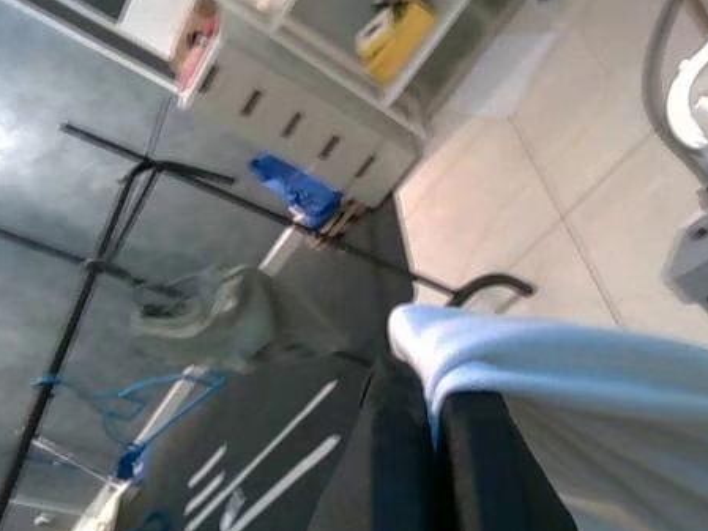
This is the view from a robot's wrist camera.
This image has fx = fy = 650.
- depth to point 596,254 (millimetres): 1269
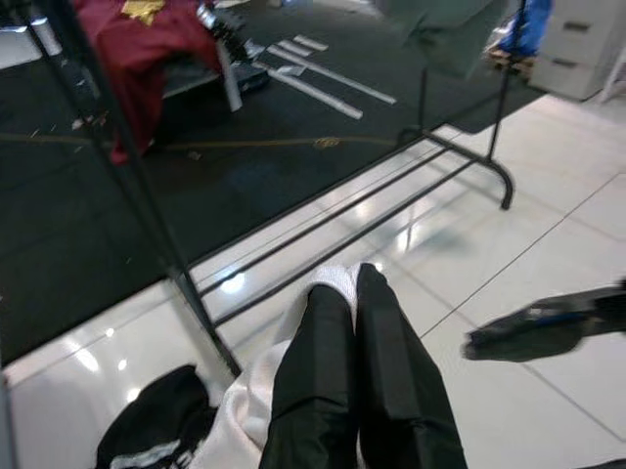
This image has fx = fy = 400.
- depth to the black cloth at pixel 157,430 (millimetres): 810
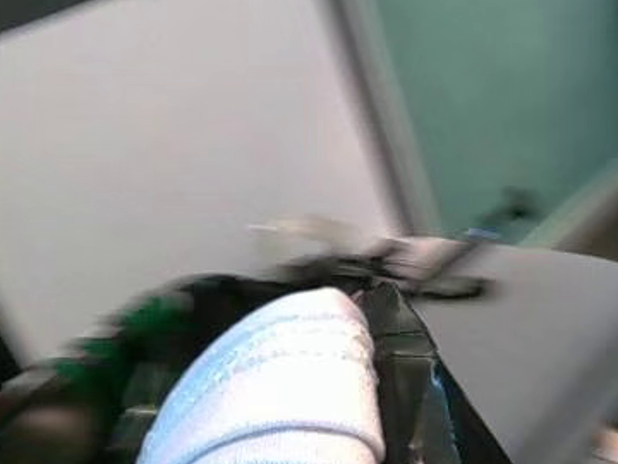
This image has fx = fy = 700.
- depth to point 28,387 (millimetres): 680
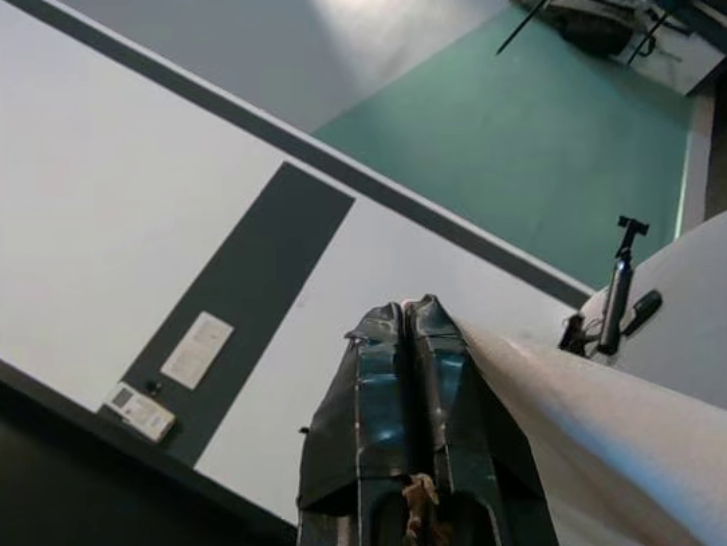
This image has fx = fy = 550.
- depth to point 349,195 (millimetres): 1336
